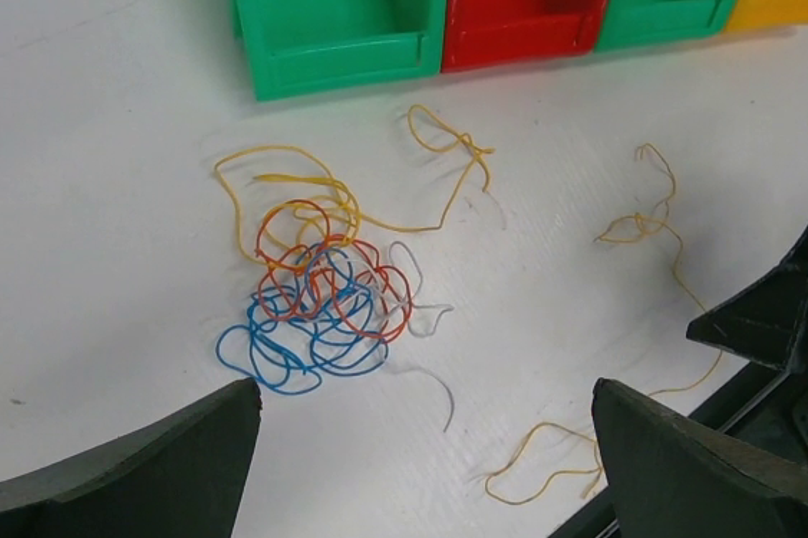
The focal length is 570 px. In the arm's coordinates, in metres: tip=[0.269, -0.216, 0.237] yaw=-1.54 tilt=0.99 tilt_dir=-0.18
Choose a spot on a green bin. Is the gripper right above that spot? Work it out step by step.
Green bin: pixel (356, 42)
Where the gripper would land: (323, 379)
Error right in the image ≈ 0.009 m
Error up in the image ≈ 0.200 m
Image right, in the arm's axes = (cos(yaw), sin(yaw)) = (cos(-1.54), sin(-1.54)) = (0.031, -1.000)
Image up, in the arm's axes = (-sin(yaw), cos(yaw)) = (1.000, 0.031)
Move = error right · image right + error up · image up = 0.009 · (0.031, -1.000) + 0.200 · (1.000, 0.031) = (0.200, -0.003) m
Goal = tip + move = (0.269, -0.216) + (0.200, -0.003) = (0.469, -0.219) m
Distance to move = √(0.200² + (-0.003)²) = 0.200 m
Lined up (within 0.02 m)? 0.200 ≥ 0.02, so no
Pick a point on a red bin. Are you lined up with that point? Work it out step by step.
Red bin: pixel (534, 23)
Where the gripper would land: (323, 379)
Error right in the image ≈ 0.127 m
Error up in the image ≈ 0.233 m
Image right, in the arm's axes = (cos(yaw), sin(yaw)) = (cos(-1.54), sin(-1.54)) = (0.031, -1.000)
Image up, in the arm's axes = (-sin(yaw), cos(yaw)) = (1.000, 0.031)
Move = error right · image right + error up · image up = 0.127 · (0.031, -1.000) + 0.233 · (1.000, 0.031) = (0.237, -0.120) m
Goal = tip + move = (0.269, -0.216) + (0.237, -0.120) = (0.506, -0.336) m
Distance to move = √(0.237² + (-0.120)²) = 0.266 m
Lined up (within 0.02 m)? 0.266 ≥ 0.02, so no
